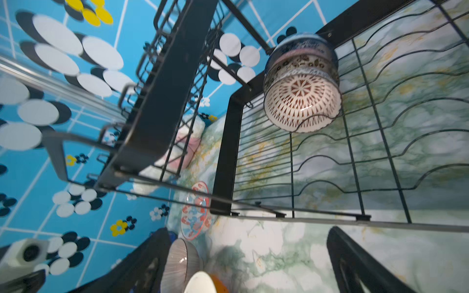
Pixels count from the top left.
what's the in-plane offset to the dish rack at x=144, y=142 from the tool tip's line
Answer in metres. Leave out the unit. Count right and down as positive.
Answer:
(-0.050, -0.052)
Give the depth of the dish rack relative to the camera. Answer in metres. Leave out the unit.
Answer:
0.080
